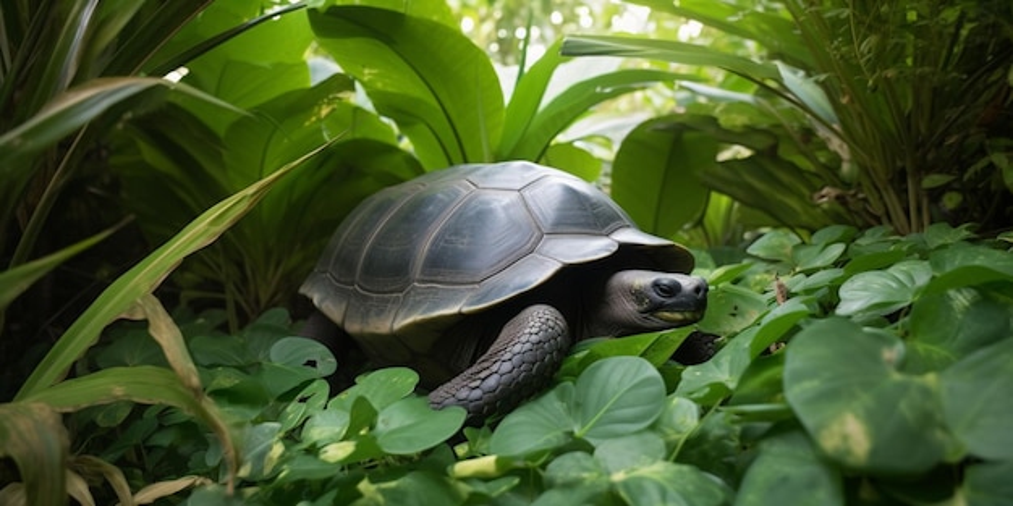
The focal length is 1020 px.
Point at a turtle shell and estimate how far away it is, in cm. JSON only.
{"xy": [465, 249], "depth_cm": 154.6}
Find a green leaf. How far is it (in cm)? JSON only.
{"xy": [144, 280], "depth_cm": 116.7}
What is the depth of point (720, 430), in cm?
110.3
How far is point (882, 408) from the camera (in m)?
0.94
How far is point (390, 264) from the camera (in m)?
1.64
